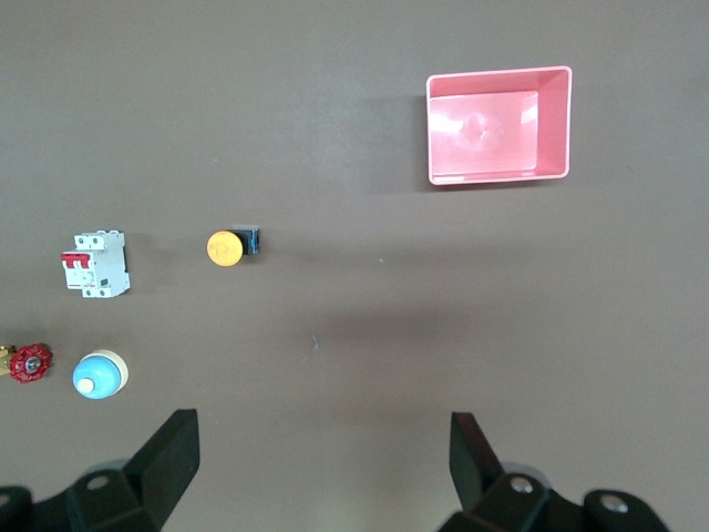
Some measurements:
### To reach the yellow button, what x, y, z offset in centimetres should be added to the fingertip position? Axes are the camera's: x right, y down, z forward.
(-13.3, -8.0, 30.3)

